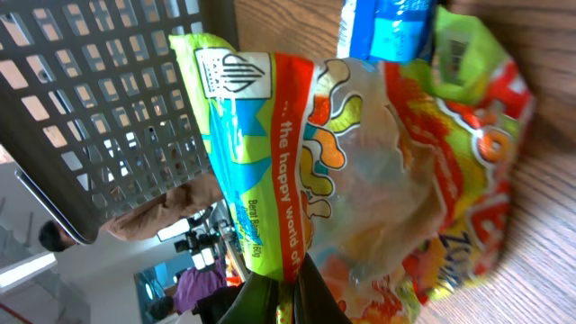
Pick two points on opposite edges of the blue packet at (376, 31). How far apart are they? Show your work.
True size ≈ 4.6 cm
Endpoints: (339, 31), (432, 31)
Apparent size = 432 - 339 = 93 px
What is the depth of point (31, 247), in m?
3.568
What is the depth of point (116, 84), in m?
0.327
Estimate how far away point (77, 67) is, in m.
0.297
